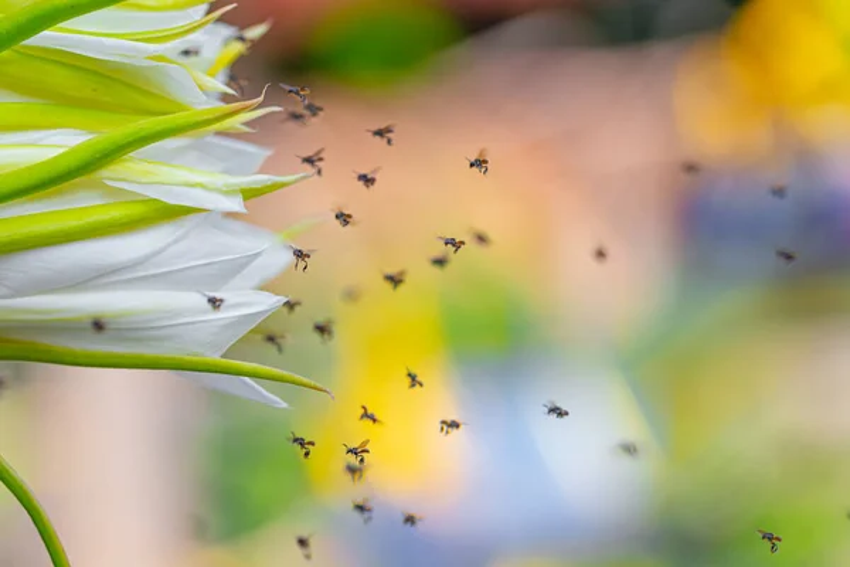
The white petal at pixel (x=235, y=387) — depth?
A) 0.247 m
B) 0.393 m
A)
